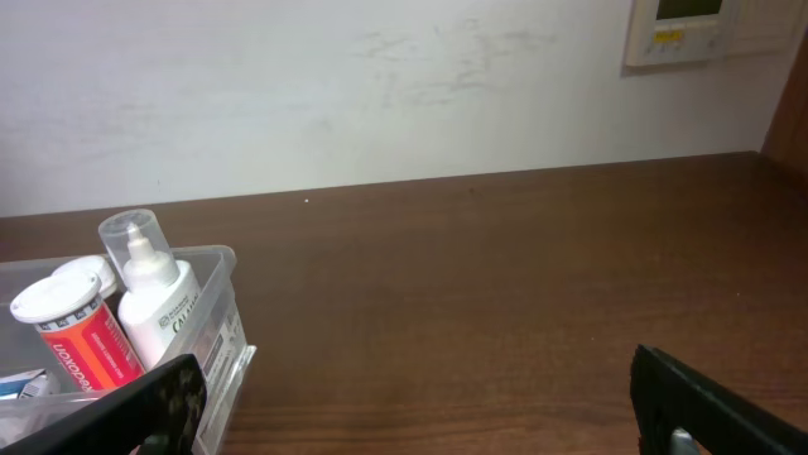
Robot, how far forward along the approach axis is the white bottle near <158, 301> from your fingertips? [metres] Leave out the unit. 0.131
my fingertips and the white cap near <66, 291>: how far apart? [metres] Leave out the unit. 0.191
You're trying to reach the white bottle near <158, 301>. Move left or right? left
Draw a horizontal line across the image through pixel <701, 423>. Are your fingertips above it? yes
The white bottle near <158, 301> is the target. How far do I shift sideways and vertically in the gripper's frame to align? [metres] 0.146 to the left, then 0.072 down
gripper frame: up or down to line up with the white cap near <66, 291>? down
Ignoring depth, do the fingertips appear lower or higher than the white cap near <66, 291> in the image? lower
